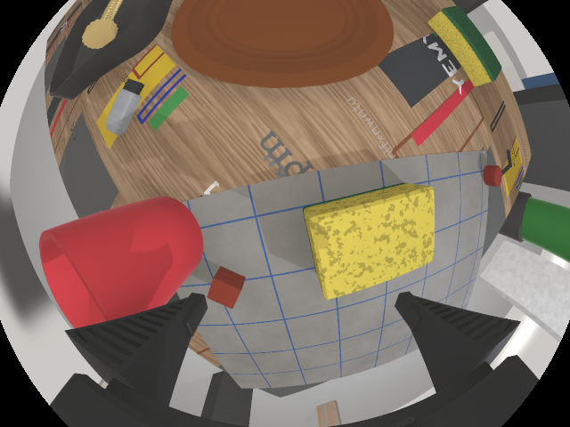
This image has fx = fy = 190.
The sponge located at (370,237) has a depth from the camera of 10.6 cm.
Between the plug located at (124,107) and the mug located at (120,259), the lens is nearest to the mug.
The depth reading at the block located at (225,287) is 13.2 cm.
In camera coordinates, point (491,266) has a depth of 99.7 cm.
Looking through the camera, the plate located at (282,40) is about 10.8 cm away.
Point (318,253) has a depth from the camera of 10.8 cm.
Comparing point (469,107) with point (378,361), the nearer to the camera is point (469,107).
